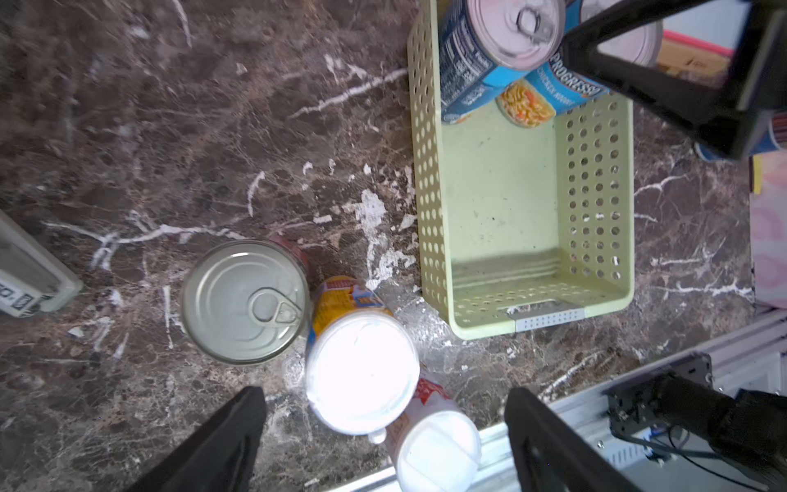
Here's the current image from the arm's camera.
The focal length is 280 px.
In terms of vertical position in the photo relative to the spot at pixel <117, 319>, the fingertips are further down.
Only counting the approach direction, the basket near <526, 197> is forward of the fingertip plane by 265mm.
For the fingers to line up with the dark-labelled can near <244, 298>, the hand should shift 88mm left.
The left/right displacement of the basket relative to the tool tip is 174mm right.
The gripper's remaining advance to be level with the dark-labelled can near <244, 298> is 78mm.
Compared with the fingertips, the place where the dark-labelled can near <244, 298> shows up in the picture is higher.
